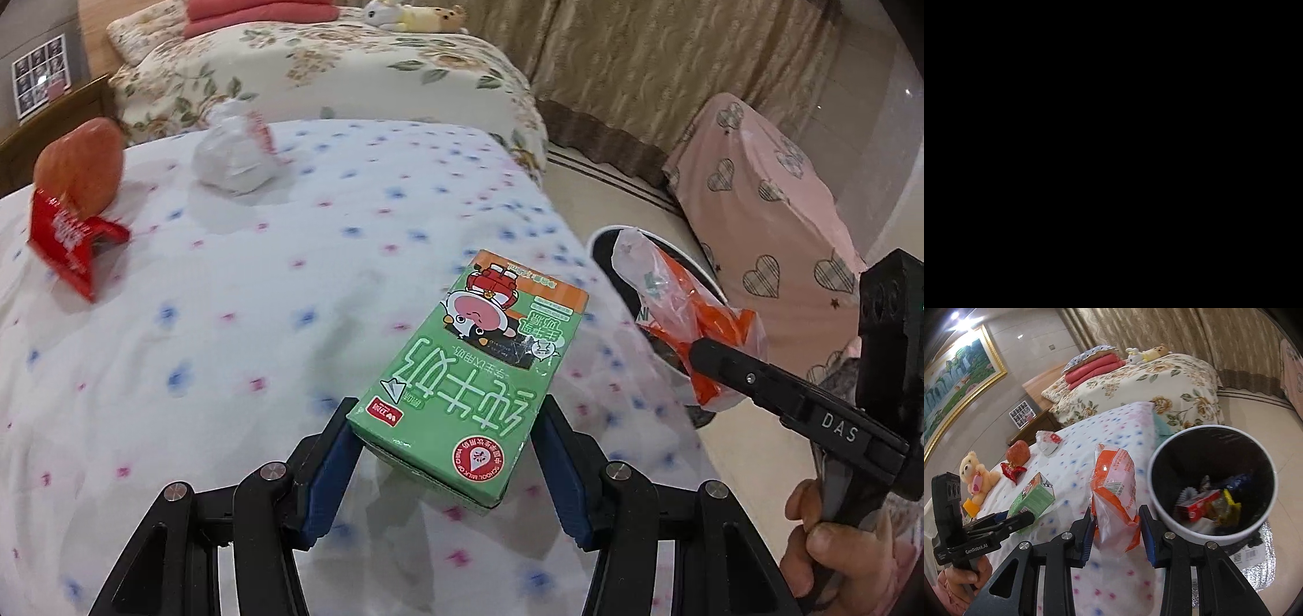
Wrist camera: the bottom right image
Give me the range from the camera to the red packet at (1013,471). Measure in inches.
13.3 inches
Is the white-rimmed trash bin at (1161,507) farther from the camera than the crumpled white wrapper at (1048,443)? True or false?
False
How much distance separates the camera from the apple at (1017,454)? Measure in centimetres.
38.8 centimetres
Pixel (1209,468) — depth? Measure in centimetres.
26.8 centimetres
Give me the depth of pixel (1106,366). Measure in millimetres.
1089 millimetres
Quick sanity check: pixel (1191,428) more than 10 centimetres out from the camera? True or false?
True
